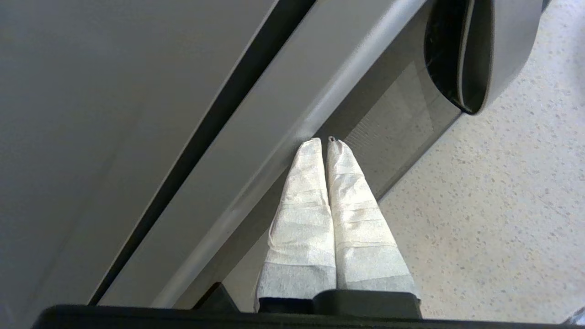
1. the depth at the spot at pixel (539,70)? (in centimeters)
30.9 centimeters
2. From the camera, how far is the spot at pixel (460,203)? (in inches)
12.9 inches
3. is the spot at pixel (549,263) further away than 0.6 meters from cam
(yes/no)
no
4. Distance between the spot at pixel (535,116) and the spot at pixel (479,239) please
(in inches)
5.6 inches
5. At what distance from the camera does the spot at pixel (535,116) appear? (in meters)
0.305 meters
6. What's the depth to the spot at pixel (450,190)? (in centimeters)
33.4 centimeters
